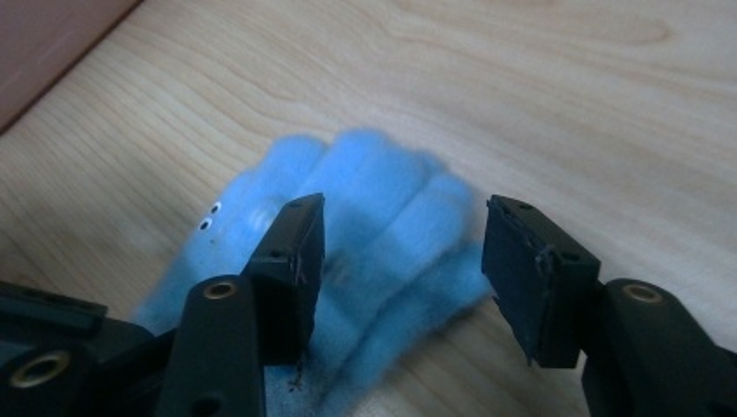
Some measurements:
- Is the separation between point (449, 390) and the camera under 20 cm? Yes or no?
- Yes.
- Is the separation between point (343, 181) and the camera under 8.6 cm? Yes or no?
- No.
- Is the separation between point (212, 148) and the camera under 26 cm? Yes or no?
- Yes.
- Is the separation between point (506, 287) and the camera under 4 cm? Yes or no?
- No.
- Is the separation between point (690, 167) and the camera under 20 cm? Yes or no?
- Yes.
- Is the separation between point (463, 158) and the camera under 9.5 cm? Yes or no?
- No.
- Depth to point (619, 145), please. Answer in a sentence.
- Point (619, 145) lies at roughly 12.3 cm from the camera.
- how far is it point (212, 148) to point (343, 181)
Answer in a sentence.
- The 3D distance between point (212, 148) and point (343, 181) comes to 7.8 cm.
